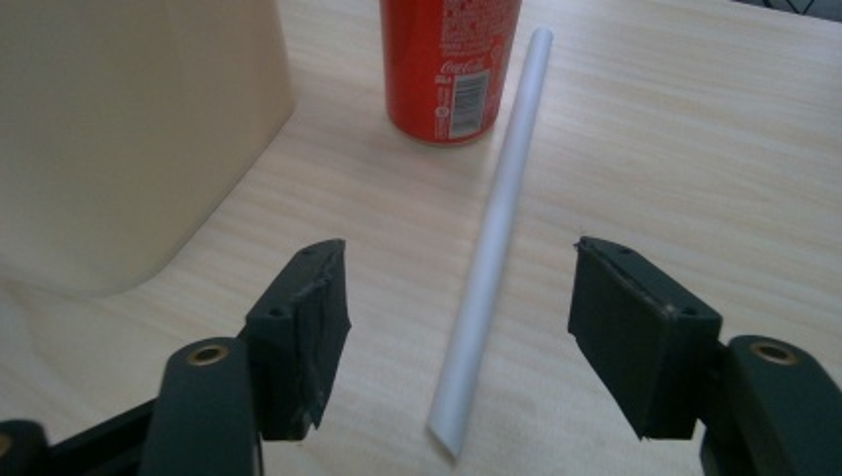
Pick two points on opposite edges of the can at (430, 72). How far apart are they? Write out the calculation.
Physical size ≈ 5.0 cm
Endpoints: (386, 72), (505, 72)
Size in the image = 505 − 386 = 119 px
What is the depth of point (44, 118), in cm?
11.0
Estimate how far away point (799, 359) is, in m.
0.062
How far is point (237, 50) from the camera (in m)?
0.164
